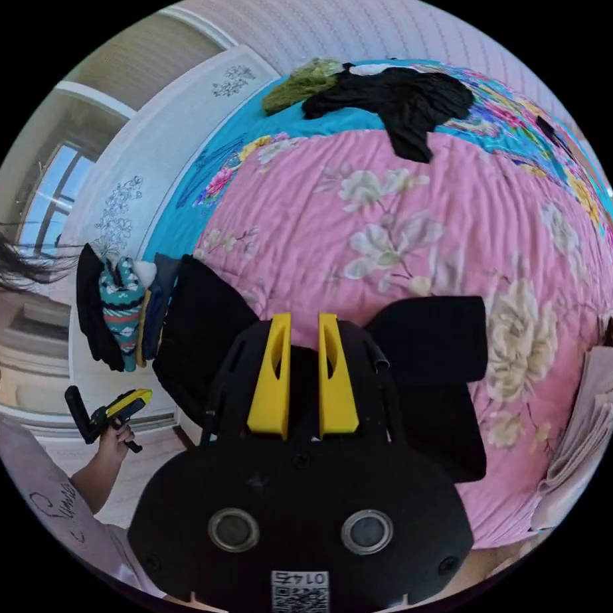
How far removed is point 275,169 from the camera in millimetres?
379

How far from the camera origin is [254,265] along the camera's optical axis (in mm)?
332

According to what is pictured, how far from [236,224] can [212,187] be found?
0.995 feet

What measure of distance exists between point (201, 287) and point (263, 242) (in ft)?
0.535

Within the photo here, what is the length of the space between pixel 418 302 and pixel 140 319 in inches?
25.01

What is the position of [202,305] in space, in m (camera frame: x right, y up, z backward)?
(-0.209, 0.003, -0.342)

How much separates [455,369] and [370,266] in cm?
17.5

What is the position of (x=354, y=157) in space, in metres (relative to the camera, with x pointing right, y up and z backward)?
(0.095, 0.293, -0.295)

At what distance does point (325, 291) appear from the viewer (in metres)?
0.267

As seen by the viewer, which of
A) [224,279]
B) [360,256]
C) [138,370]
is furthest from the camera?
[138,370]

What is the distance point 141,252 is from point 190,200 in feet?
1.109

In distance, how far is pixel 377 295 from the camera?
9.41 inches

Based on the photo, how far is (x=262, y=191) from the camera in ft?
1.231

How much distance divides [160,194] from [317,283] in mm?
880

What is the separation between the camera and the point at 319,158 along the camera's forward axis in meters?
0.330

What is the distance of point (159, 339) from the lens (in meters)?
0.473

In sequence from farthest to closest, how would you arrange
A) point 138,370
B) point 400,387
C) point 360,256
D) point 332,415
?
point 138,370, point 360,256, point 400,387, point 332,415

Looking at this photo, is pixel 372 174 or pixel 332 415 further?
pixel 372 174

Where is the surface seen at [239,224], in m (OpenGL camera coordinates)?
(-0.149, 0.184, -0.381)

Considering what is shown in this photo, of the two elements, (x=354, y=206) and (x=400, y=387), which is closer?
(x=400, y=387)

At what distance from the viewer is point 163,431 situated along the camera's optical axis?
40.33 inches

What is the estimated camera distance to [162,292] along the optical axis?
457mm

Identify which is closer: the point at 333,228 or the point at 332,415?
the point at 332,415
